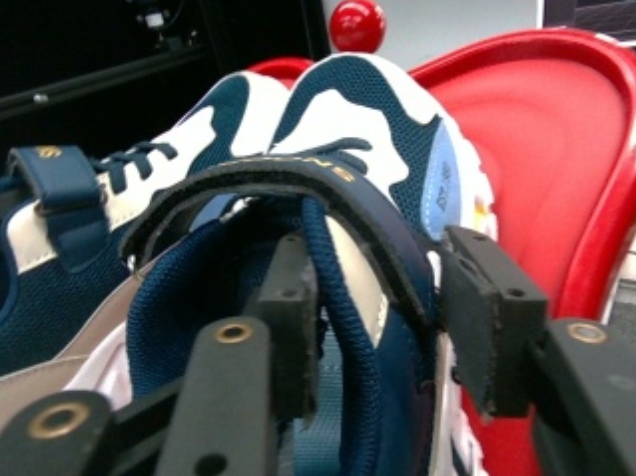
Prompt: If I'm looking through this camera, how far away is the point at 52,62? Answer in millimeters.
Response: 1033 mm

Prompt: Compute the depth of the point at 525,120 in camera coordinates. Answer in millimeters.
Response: 194 mm

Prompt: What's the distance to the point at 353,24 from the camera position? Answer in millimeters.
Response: 230 mm

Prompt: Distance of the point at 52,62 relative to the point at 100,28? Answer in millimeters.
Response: 153 mm

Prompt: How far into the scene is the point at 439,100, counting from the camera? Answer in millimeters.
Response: 227 mm

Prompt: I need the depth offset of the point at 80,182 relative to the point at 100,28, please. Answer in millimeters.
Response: -898 mm

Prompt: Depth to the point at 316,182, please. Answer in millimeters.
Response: 113 mm

